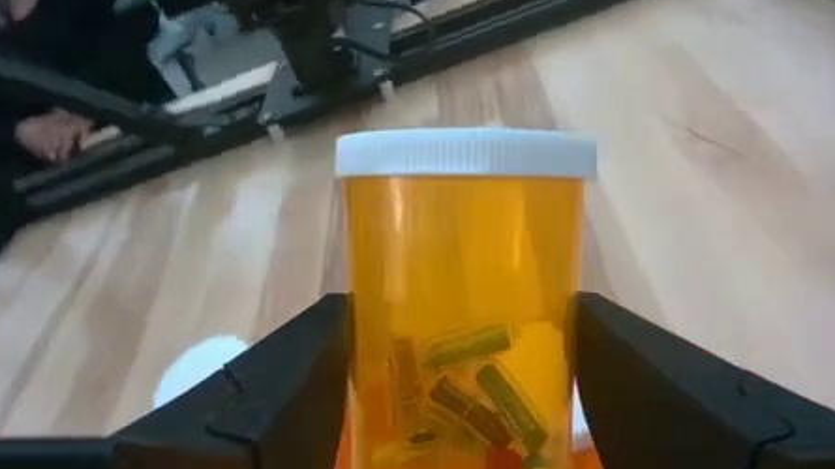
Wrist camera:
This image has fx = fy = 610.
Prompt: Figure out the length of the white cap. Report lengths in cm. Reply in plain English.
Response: close to 4.0 centimetres

